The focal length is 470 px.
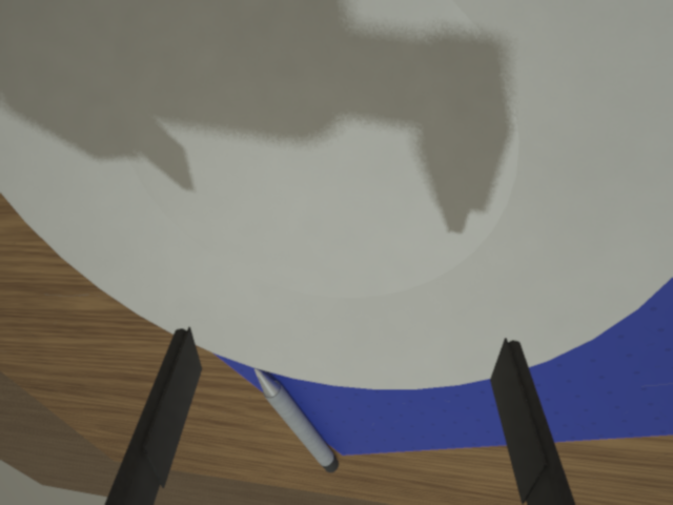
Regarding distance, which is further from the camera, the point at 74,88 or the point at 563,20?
the point at 74,88

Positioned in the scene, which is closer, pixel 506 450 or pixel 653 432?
pixel 653 432

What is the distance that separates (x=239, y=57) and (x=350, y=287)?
10.6 cm

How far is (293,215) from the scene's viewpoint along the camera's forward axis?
0.18m

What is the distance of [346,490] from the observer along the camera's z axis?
16.26 inches

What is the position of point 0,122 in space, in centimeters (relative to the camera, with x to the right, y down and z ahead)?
(-11.9, -4.6, 16.4)

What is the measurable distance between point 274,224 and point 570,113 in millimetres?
111

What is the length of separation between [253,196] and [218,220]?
0.02 metres

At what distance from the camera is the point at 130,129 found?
0.17m

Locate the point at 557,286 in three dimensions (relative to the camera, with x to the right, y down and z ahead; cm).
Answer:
(8.0, 1.2, 16.8)

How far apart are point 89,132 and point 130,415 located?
29.6cm

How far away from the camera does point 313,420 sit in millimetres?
323

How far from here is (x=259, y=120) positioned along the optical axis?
156mm

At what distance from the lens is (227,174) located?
0.574ft

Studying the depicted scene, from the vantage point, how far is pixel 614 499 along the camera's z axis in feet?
1.03

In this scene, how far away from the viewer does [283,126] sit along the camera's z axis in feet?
0.51

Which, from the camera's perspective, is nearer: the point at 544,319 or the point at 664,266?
the point at 664,266
